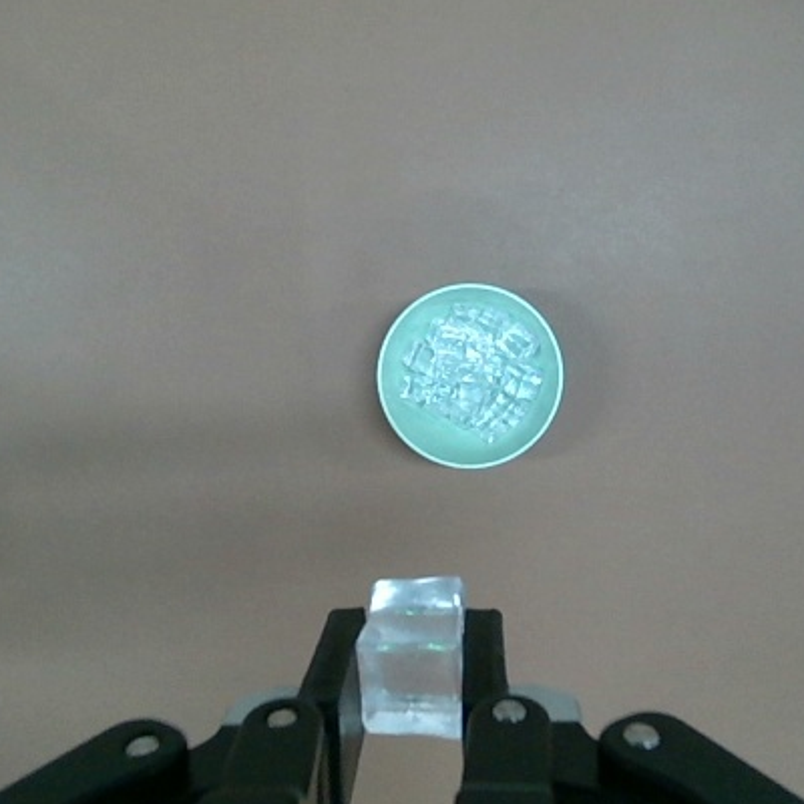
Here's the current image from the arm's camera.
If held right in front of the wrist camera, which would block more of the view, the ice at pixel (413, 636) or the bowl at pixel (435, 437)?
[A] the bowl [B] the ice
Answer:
A
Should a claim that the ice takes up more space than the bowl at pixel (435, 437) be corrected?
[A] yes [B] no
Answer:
A
